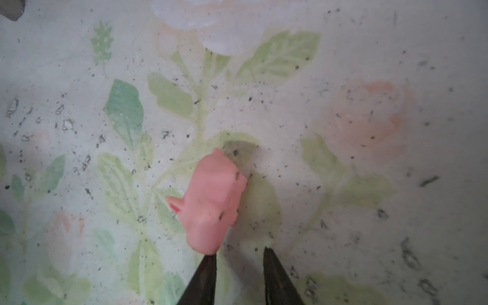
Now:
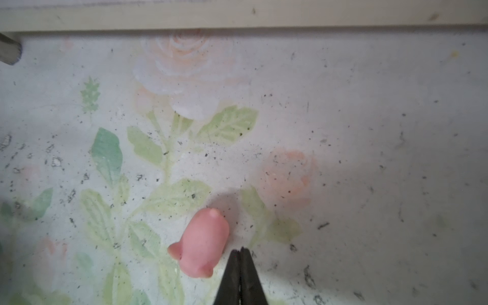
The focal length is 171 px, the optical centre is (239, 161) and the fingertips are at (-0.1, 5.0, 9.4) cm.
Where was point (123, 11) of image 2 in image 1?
out of view
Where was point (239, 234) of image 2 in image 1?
[301, 198]
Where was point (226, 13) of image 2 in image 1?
out of view
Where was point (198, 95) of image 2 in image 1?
[235, 24]
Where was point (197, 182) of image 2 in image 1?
[239, 134]
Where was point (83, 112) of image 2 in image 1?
[95, 64]
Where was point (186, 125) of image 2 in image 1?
[221, 64]
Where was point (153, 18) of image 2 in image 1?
out of view
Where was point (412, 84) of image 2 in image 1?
out of view
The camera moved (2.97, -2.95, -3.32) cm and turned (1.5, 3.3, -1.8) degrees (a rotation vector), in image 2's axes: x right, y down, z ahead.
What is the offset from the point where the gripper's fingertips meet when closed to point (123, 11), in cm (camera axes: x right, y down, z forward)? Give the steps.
Match in image 1: out of view, so can't triangulate
Depth ≈ 9.6 cm
Right of the camera ≈ -6.5 cm
Down from the camera ≈ -7.9 cm
From the fingertips = (right, down, depth) - fingertips = (-6.5, -7.9, 9.6) - (-0.1, 5.0, 9.4) = (-6.4, -12.9, 0.2) cm
Between the fingers? no
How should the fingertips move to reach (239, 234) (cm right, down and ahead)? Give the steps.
Match in image 1: (301, 198)
Lens distortion: small
Corrected for the turn = (301, 198) rotated by (-1.5, -3.3, 1.8) degrees = (289, 204)
Parallax in x = 289 - 239 = 50 px
Pixels from centre = 289 - 239 = 50 px
Depth = (focal length × move right - pixels from centre × move ahead) / parallax = (171 × 2.97 - 50 × (-3.32)) / 50 = (507.87 - (-166)) / 50 = 673.87 / 50 = 13.5 cm
Right of the camera ≈ 0.0 cm
Down from the camera ≈ 5.4 cm
From the fingertips = (right, down, depth) - fingertips = (0.0, 5.4, 13.5) - (-0.1, 5.0, 9.4) = (0.1, 0.4, 4.1) cm
Between the fingers? no
